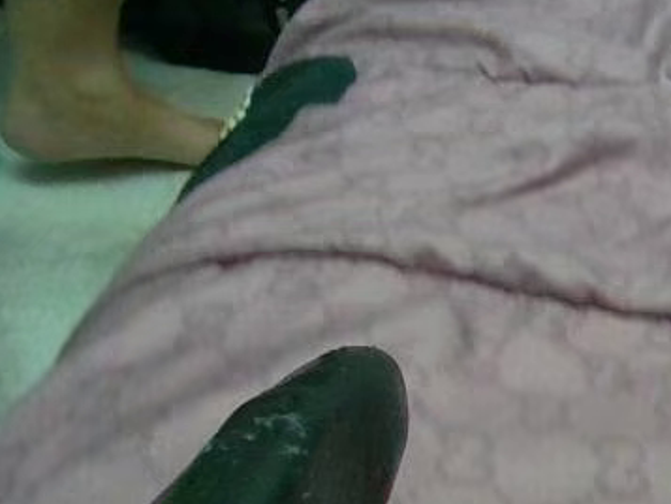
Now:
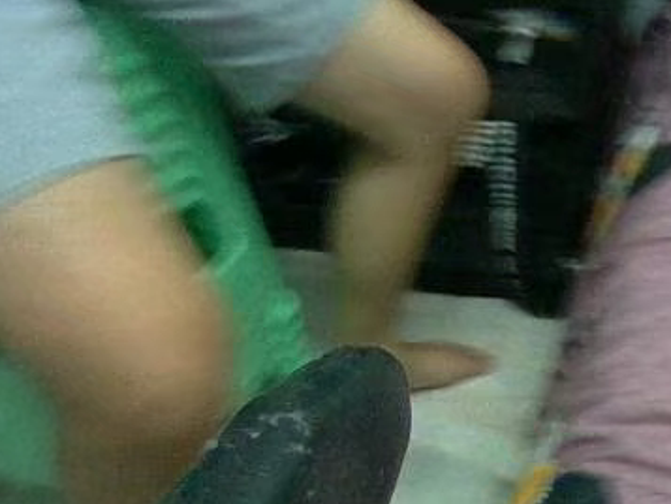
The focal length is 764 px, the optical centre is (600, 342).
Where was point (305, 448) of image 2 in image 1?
on the gripper
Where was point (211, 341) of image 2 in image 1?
out of view
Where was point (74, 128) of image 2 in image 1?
out of view
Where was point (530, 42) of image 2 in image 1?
out of view
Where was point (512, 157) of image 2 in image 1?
out of view
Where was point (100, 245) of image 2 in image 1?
out of view
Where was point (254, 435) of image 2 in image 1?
on the gripper
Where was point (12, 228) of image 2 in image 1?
out of view
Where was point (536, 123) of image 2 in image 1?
out of view
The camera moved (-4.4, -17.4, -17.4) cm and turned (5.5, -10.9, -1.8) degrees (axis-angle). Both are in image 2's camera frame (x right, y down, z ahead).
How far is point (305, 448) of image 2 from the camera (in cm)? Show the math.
Match in image 1: it moves with the camera, so can't triangulate
Depth by eye ≈ 6.9 cm
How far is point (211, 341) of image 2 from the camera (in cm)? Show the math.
Match in image 1: out of view, so can't triangulate
Depth by eye ≈ 47.9 cm
